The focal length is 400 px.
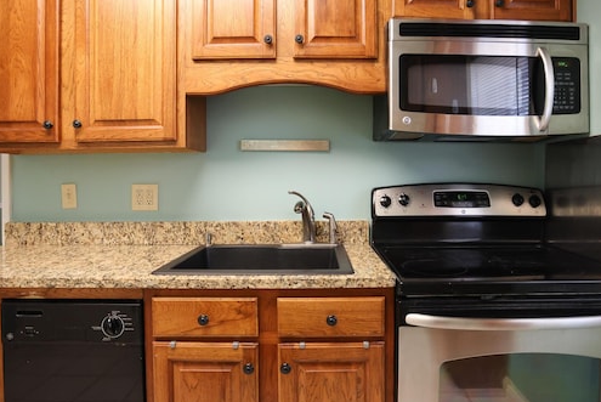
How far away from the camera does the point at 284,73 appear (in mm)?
1525

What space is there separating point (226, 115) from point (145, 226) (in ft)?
2.05

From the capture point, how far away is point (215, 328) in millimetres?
1220

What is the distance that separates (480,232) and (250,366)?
116cm

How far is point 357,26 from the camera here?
1.51 meters

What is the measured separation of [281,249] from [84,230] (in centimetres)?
91

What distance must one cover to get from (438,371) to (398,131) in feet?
2.66

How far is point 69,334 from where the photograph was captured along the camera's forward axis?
4.04 feet

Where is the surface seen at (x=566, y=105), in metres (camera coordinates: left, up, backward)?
(-0.96, 0.35, -1.45)

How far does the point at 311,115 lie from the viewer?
6.04 feet

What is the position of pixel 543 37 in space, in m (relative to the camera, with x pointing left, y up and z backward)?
(-0.88, 0.59, -1.46)

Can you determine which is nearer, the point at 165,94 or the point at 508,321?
the point at 508,321

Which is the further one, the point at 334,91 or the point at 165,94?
the point at 334,91

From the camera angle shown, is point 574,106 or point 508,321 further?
point 574,106

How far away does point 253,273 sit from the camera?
4.15 feet

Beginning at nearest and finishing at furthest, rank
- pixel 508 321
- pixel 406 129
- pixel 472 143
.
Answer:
pixel 508 321
pixel 406 129
pixel 472 143

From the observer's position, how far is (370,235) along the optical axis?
181cm

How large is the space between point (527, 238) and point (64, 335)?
182 cm

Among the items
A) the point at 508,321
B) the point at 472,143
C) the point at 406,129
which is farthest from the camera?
the point at 472,143

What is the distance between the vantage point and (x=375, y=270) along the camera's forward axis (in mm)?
1304

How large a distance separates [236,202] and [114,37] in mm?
806

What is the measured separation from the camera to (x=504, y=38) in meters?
1.45

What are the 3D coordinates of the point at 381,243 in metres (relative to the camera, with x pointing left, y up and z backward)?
(-0.36, -0.19, -1.77)
